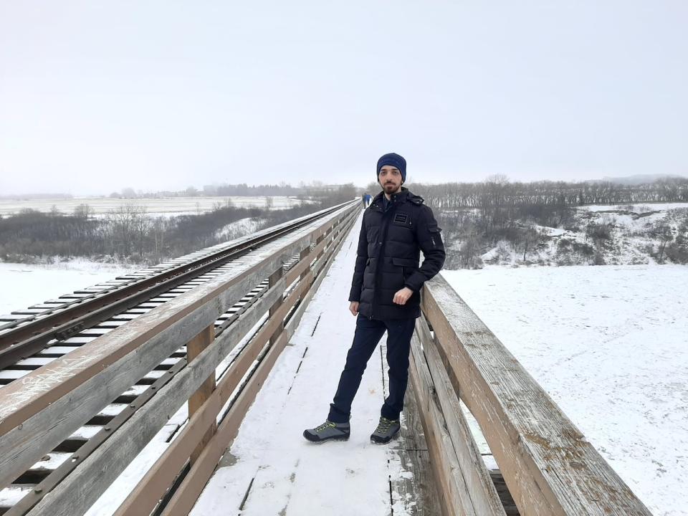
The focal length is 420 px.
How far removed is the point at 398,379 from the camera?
3072 millimetres

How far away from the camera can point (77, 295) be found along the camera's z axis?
6.20 metres

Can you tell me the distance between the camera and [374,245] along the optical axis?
2.97 metres

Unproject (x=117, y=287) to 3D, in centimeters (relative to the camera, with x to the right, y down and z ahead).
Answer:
(-353, 45, 657)

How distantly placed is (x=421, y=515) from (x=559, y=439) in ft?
5.03

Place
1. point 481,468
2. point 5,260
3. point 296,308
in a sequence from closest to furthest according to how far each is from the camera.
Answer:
point 481,468
point 296,308
point 5,260

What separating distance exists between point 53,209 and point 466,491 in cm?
9327

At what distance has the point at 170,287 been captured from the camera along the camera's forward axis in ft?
22.0

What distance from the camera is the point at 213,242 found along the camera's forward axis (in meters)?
54.7

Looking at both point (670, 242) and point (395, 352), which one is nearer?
point (395, 352)

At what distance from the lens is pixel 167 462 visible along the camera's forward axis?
196cm

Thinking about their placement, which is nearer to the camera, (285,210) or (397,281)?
(397,281)

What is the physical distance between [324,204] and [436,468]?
56.0 meters

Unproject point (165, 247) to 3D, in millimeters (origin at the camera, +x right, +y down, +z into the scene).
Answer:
(-22863, -1334, 54125)

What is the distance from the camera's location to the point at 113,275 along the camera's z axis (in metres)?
32.1

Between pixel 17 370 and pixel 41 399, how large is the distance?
3.28 meters

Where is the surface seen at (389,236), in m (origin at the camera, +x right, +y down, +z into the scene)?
(0.31, -0.15, 2.88)

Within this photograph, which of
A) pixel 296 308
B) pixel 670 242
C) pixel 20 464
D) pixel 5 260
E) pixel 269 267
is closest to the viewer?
pixel 20 464

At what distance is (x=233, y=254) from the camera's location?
8883 millimetres

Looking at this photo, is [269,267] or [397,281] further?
[269,267]

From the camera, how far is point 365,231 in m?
3.19

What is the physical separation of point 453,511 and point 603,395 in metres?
8.96

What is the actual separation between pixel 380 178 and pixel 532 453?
2201 millimetres
